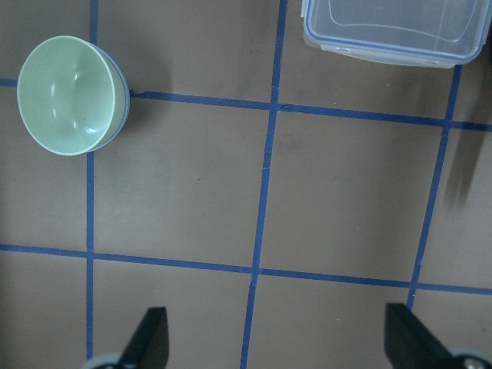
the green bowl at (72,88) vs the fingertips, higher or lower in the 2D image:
Higher
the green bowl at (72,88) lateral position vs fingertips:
249 millimetres left
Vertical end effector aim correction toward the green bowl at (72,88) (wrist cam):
Up
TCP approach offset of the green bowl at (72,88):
340 millimetres
